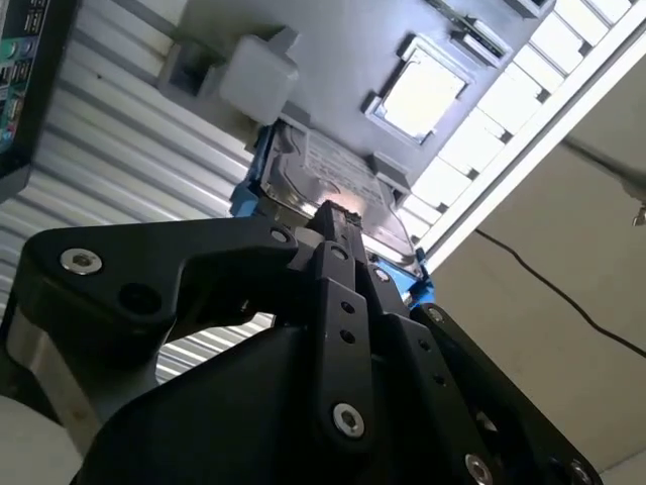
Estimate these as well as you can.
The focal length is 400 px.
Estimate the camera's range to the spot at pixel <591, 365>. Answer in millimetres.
Roughly 1624 mm.

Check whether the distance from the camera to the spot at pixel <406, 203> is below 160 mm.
No

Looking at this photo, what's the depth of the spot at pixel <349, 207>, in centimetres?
Close to 21.8 cm.

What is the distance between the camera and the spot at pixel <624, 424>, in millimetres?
1877 mm or so.

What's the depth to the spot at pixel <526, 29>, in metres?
About 0.278 m.

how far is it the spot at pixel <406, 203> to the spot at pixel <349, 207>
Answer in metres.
About 0.155 m.

